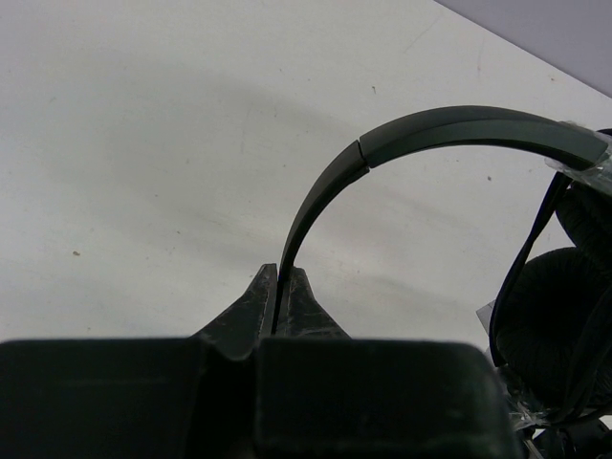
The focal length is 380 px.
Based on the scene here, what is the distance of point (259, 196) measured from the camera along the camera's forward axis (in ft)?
1.47

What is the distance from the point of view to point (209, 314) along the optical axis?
42.1 centimetres

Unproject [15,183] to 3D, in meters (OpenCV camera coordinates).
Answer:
(-0.296, -0.052, 0.388)

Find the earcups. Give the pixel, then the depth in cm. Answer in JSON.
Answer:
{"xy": [547, 316], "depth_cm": 16.9}

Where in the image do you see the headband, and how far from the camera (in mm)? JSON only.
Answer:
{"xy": [449, 127], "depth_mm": 102}

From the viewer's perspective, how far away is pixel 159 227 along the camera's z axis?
1.369ft

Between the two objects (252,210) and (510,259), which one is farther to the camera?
(510,259)

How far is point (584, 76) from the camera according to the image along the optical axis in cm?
57.8

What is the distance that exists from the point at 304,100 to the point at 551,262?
367mm

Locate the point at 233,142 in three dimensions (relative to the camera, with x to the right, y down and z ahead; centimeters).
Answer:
(-7.7, -10.8, 44.6)

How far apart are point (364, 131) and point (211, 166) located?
7.94 inches

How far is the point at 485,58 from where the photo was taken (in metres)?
0.55

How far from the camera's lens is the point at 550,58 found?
566 mm

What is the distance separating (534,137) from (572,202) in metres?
0.05

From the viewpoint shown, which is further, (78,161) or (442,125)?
(78,161)

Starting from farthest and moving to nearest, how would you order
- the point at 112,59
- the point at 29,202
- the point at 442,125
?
the point at 112,59 > the point at 29,202 > the point at 442,125

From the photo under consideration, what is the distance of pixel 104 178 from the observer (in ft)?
1.34

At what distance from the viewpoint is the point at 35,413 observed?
3.0cm

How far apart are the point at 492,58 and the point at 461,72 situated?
62 mm
